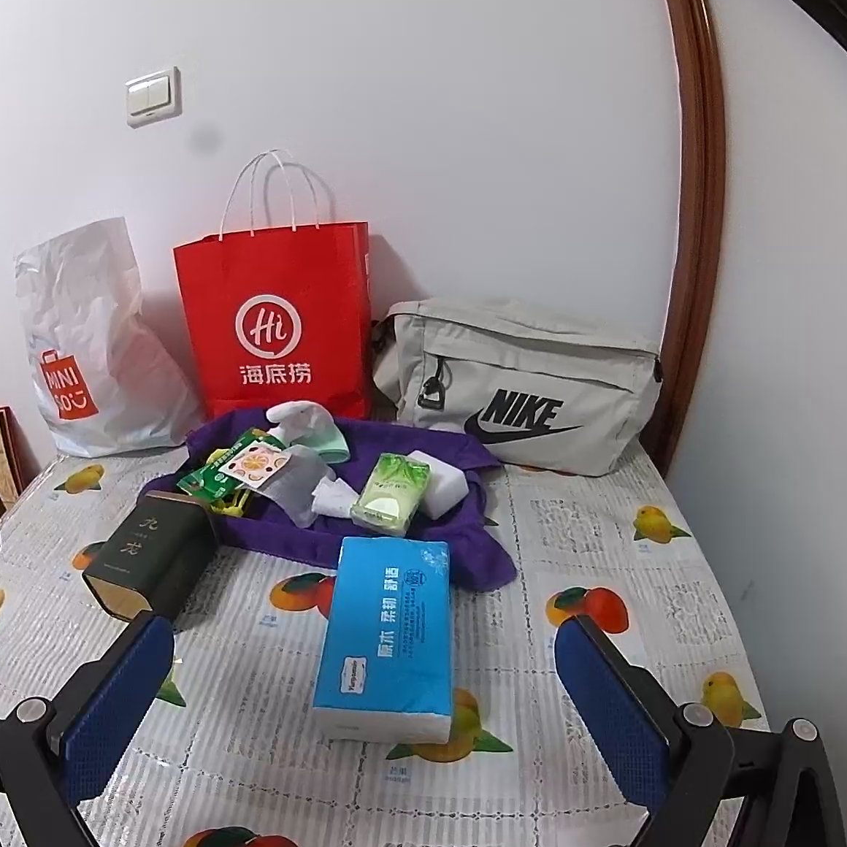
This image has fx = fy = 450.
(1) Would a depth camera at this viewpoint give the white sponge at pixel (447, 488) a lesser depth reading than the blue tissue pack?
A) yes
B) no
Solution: B
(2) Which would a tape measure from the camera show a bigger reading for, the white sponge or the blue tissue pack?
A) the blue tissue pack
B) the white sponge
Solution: B
